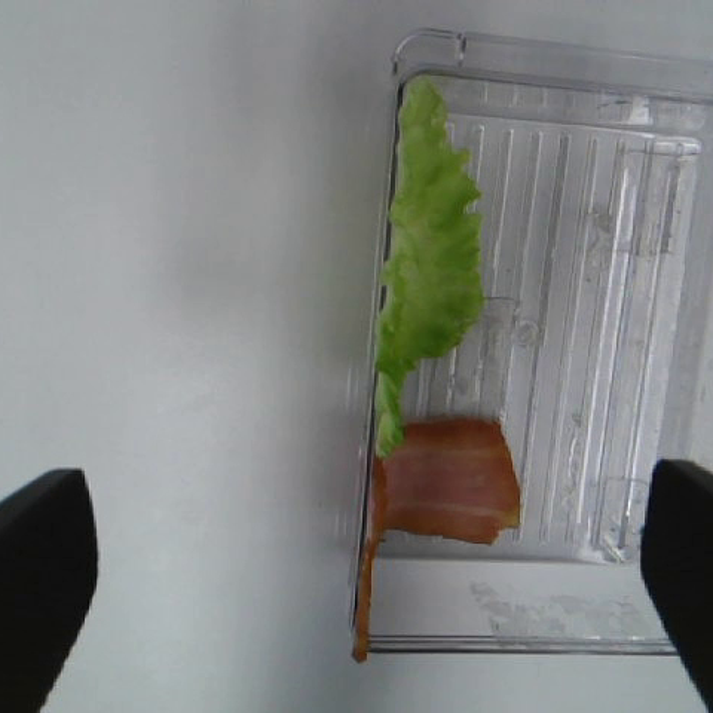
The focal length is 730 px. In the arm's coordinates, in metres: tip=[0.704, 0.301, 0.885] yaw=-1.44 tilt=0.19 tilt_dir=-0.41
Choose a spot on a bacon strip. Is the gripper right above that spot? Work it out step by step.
Bacon strip: at (446, 483)
Where the gripper would land: (318, 325)
Gap right in the picture ≈ 0.050 m
Gap up in the picture ≈ -0.061 m
Picture right, in the arm's axes = (cos(yaw), sin(yaw)) = (cos(-1.44), sin(-1.44)) = (0.130, -0.991)
Picture up, in the arm's axes = (-sin(yaw), cos(yaw)) = (0.991, 0.130)
Move = gap right · picture right + gap up · picture up = 0.050 · (0.130, -0.991) + (-0.061) · (0.991, 0.130) = (-0.054, -0.057) m
New position = tip + move = (0.704, 0.301) + (-0.054, -0.057) = (0.650, 0.244) m
Length of the move = √((-0.054)² + (-0.057)²) = 0.079 m
Lined up (within 0.02 m)? 0.079 ≥ 0.02, so no
